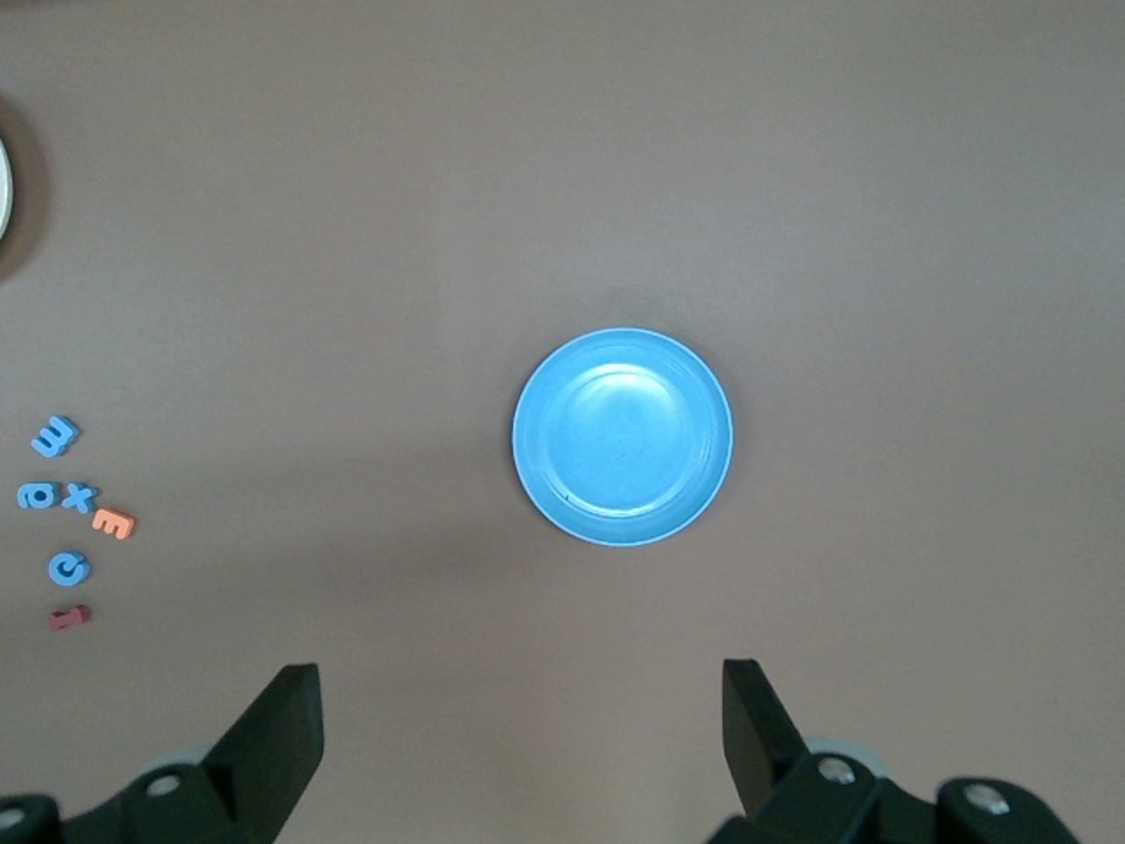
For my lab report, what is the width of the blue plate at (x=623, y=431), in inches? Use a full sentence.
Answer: The real-world width of the blue plate at (x=623, y=431) is close to 7.7 inches.
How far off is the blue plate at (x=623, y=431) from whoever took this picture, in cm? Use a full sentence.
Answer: The z-distance from the camera to the blue plate at (x=623, y=431) is 62.9 centimetres.
